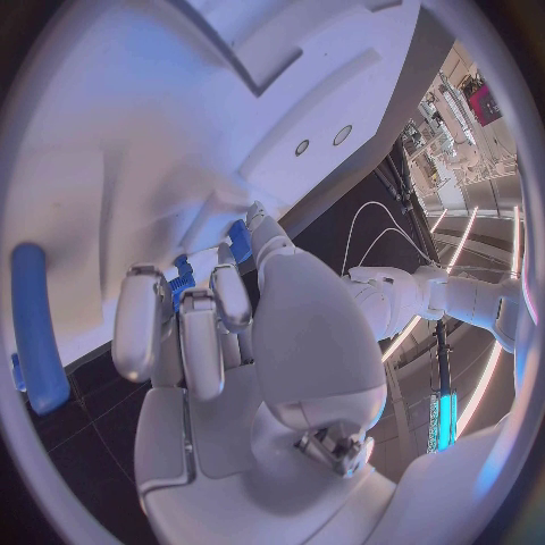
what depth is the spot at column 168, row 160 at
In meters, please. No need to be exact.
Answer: Roughly 0.05 meters
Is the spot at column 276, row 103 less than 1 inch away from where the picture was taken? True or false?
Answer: False
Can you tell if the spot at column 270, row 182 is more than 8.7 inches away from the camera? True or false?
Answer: False
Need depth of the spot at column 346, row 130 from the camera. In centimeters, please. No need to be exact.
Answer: Roughly 11 centimeters
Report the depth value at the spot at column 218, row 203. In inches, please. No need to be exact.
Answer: Roughly 4 inches
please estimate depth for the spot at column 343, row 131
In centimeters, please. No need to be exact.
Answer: Roughly 11 centimeters
